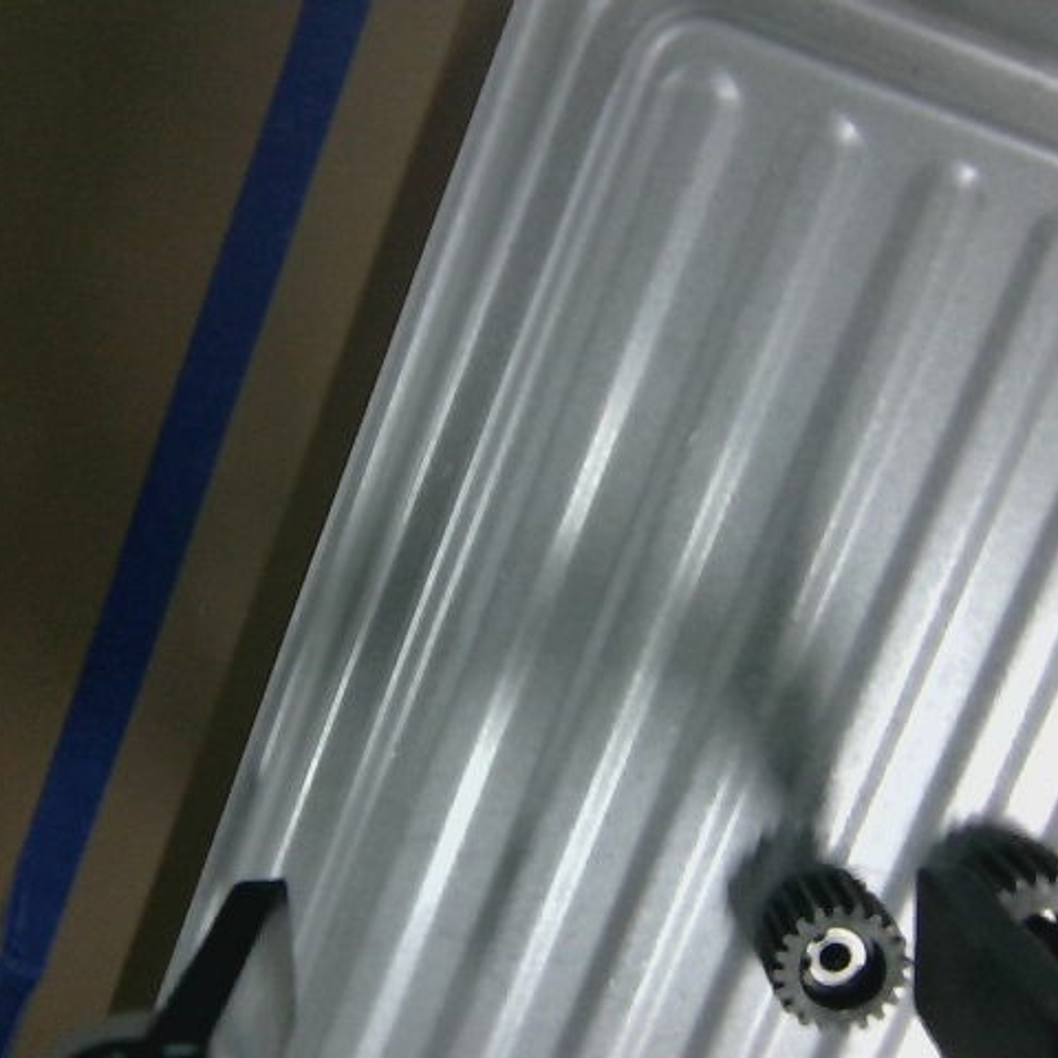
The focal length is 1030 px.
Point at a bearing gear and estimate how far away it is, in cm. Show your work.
Position in the image: (832, 946)
Endpoints: (772, 984), (887, 915)
Size in pixels = sqrt((887 - 772)**2 + (984 - 915)**2) = 134 px
Actual size ~ 2.1 cm
Depth = focal length * actual size / size in pixels = 1030 * 2.1 / 134 = 16.1 cm
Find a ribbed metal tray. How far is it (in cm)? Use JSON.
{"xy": [783, 486], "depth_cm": 16.0}
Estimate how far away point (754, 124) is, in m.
0.155
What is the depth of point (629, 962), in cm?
16.8
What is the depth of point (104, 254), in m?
0.161
